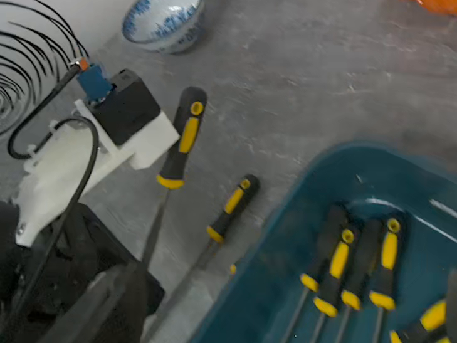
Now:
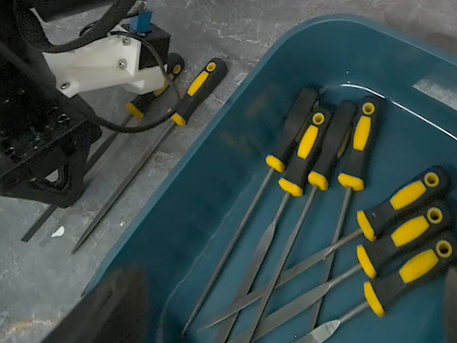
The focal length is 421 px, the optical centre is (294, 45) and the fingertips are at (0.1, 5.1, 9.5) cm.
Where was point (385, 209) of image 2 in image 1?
[416, 330]
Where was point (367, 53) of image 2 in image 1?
[387, 172]
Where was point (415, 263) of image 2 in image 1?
out of view
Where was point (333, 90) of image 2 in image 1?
[360, 206]
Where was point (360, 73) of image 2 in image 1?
[383, 189]
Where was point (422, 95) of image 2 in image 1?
[442, 211]
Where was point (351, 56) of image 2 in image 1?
[374, 174]
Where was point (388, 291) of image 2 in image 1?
out of view
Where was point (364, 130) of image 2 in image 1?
[391, 247]
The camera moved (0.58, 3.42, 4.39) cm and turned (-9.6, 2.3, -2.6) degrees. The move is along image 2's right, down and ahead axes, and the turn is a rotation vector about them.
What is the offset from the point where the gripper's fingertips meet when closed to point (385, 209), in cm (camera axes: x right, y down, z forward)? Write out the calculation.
Match in image 1: (416, 330)
Lens distortion: small, but non-square pixels can throw off triangulation
Estimated depth ≈ 25.6 cm
Right of the camera ≈ 5.5 cm
Down from the camera ≈ 9.3 cm
From the fingertips = (right, down, depth) - fingertips = (5.5, 9.3, 25.6) - (0.1, 5.1, 9.5) = (5.4, 4.2, 16.1) cm
Is that point where the fingertips would close? no
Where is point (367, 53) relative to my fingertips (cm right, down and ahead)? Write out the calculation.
Match in image 1: (387, 172)
Lens distortion: small, but non-square pixels can throw off triangulation
Estimated depth ≈ 29.2 cm
Right of the camera = (x - centre x) · depth / focal length = (367 - 294) · 29.2 / 421 = 5.1 cm
Down from the camera = (y - centre y) · depth / focal length = (53 - 45) · 29.2 / 421 = 0.6 cm
From the fingertips = (right, down, depth) - fingertips = (5.1, 0.6, 29.2) - (0.1, 5.1, 9.5) = (5.0, -4.5, 19.7) cm
Is that point where the fingertips would close? no
